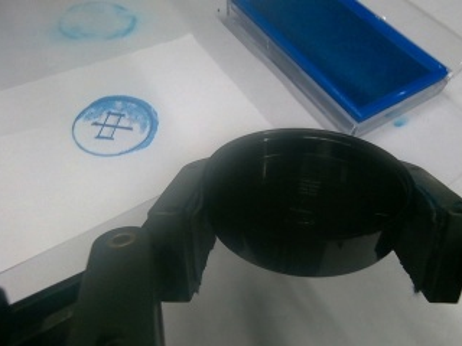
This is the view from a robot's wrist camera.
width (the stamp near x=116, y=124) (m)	0.042
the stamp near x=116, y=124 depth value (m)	0.165
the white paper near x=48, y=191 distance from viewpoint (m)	0.141
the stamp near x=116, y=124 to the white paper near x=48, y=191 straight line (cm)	4.6
